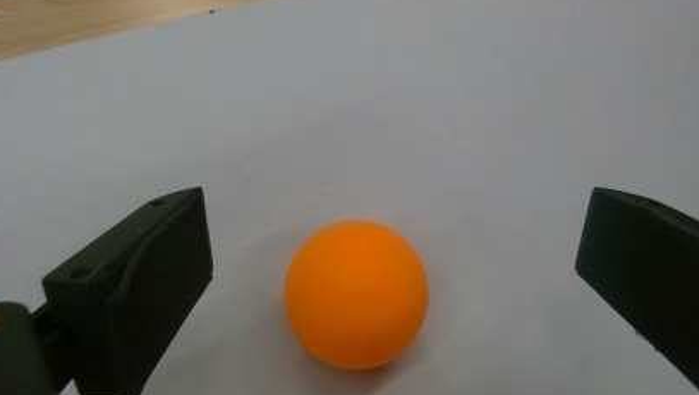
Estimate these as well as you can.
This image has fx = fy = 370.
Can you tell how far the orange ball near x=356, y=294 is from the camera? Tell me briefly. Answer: Around 93 millimetres.
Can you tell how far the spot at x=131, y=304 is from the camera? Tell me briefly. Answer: Around 64 millimetres.
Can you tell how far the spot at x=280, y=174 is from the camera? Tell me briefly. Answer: Around 153 millimetres.
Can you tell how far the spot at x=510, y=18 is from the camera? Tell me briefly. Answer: Around 238 millimetres.
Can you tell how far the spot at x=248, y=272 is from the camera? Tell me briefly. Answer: Around 129 millimetres.
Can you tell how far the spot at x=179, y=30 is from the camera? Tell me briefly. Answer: Around 200 millimetres.
